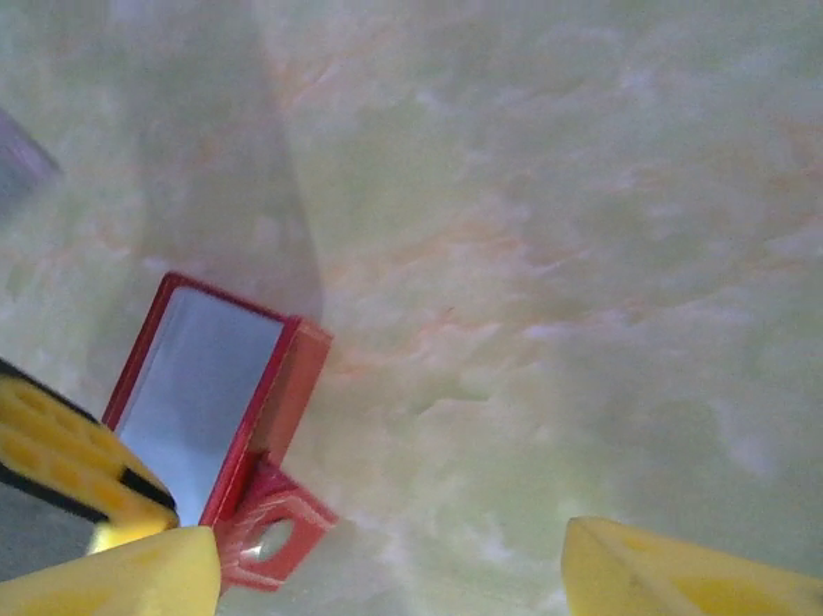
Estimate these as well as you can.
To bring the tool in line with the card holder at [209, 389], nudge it left.
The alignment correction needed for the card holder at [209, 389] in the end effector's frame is 7.1 centimeters to the left and 4.0 centimeters down.
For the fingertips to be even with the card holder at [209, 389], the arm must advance 12.1 centimeters.
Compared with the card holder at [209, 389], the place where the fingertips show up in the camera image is lower.
